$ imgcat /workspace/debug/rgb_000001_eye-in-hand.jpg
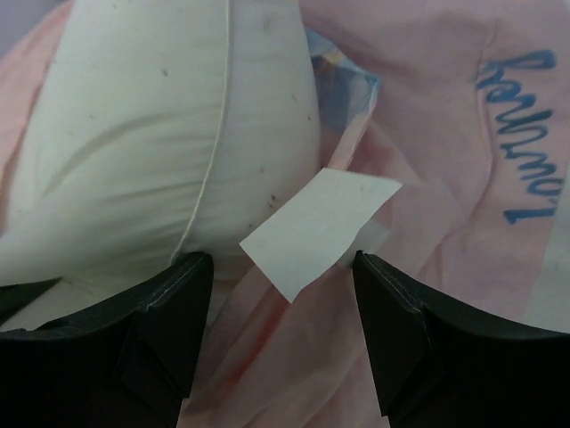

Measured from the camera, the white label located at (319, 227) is 0.136 m away.
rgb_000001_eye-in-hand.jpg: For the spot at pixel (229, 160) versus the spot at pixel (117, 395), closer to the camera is the spot at pixel (117, 395).
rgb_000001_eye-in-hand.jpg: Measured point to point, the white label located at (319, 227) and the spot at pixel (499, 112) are 0.168 m apart.
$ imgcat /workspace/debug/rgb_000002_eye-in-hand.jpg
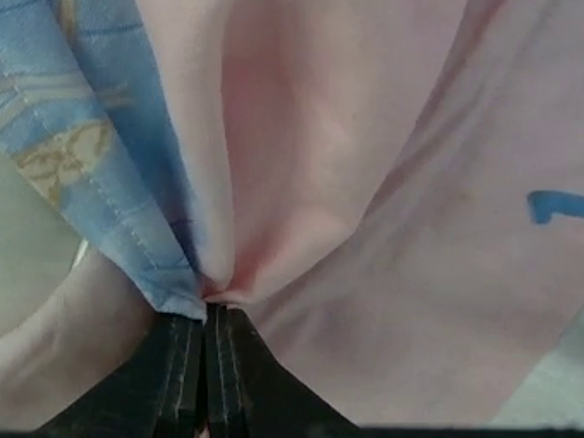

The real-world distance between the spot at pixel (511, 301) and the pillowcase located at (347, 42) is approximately 0.087 m.
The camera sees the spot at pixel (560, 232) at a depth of 0.172 m.
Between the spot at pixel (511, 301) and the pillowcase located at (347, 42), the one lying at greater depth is the spot at pixel (511, 301).
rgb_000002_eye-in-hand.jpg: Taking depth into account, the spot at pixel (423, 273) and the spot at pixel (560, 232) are 0.034 m apart.
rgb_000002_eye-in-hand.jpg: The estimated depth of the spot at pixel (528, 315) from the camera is 0.178 m.
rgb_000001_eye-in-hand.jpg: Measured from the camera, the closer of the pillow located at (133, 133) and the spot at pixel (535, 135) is the pillow located at (133, 133).
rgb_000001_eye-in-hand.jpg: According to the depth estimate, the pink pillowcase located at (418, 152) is 0.242 m from the camera.
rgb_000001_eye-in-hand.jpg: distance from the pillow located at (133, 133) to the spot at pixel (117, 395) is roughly 0.089 m
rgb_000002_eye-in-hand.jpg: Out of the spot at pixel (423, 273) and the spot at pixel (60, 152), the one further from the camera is the spot at pixel (423, 273).
